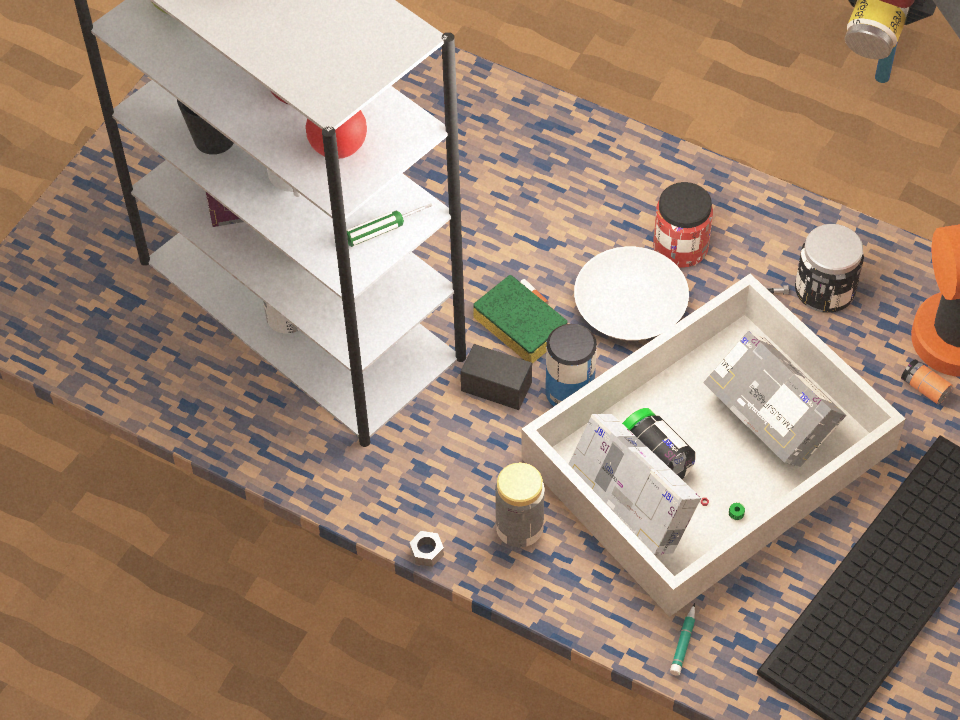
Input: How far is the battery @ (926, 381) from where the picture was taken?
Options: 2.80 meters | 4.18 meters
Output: 2.80 meters
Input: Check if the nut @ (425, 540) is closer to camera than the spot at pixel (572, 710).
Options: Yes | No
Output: Yes
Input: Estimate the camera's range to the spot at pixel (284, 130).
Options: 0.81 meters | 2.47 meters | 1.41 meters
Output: 2.47 meters
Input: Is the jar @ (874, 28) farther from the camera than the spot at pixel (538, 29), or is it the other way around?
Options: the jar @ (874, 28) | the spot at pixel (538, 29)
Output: the spot at pixel (538, 29)
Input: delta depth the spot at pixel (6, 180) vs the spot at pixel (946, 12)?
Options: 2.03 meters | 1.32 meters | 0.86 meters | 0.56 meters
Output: 1.32 meters
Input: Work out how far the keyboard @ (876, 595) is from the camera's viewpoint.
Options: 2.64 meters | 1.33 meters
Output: 2.64 meters
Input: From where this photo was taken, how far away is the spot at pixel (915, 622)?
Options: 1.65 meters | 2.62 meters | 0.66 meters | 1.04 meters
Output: 2.62 meters
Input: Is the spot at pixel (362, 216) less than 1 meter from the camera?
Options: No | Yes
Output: No
